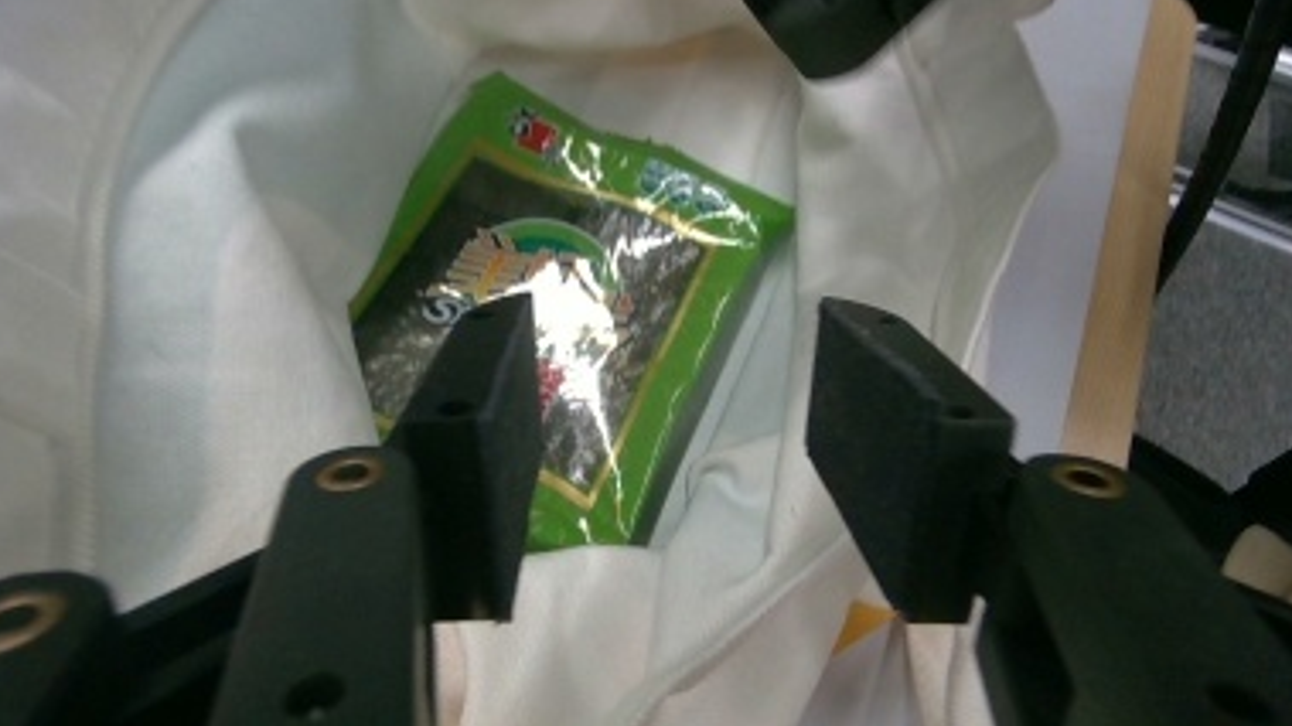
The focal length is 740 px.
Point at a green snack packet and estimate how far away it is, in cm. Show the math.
Location: (560, 213)
Endpoints: (382, 248), (704, 395)
Size in pixels = √((704 - 382)² + (395 - 248)²) = 354 px
Real size ≈ 10.3 cm
Depth = focal length · real size / size in pixels = 740 · 10.3 / 354 = 21.5 cm
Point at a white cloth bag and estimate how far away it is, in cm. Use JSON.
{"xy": [182, 110], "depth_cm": 14.6}
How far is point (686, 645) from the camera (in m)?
0.151
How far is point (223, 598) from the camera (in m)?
0.071
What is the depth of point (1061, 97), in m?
0.309
